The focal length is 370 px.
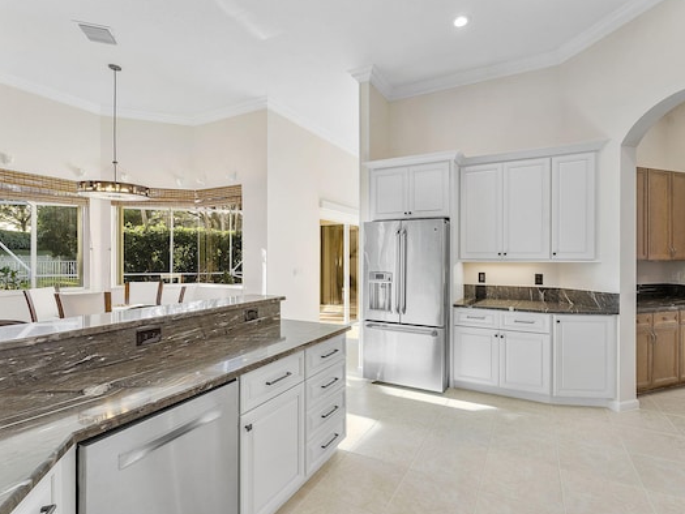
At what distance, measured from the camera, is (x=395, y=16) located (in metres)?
3.23

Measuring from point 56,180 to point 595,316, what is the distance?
21.4ft

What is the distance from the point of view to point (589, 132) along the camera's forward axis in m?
3.39

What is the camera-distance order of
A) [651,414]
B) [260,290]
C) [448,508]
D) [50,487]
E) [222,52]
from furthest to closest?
[260,290]
[222,52]
[651,414]
[448,508]
[50,487]

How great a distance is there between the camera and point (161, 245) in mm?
5923

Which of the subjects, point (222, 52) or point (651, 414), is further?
point (222, 52)

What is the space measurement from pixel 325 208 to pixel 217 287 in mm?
2155

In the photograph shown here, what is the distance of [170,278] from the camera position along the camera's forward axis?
5.85 m

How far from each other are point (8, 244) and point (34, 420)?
16.5 ft

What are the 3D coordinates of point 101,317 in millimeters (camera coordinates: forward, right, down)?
(1839, -1137, 288)

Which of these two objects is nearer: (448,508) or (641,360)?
(448,508)

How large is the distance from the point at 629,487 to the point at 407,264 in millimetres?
2349

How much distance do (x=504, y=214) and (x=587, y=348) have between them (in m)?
1.46

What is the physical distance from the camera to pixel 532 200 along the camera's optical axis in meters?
3.44

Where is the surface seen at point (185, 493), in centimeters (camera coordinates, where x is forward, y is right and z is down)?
(143, -58, 89)

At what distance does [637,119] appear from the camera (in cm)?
291

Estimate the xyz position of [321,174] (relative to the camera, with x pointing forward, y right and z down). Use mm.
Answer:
(6244, -328, -1405)

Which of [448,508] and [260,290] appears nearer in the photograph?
[448,508]

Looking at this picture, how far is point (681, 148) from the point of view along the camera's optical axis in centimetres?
397

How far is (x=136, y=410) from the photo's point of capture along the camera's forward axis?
123 cm

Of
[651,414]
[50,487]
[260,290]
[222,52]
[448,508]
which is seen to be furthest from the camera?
[260,290]

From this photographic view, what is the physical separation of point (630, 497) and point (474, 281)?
7.94 ft

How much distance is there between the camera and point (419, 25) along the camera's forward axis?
131 inches
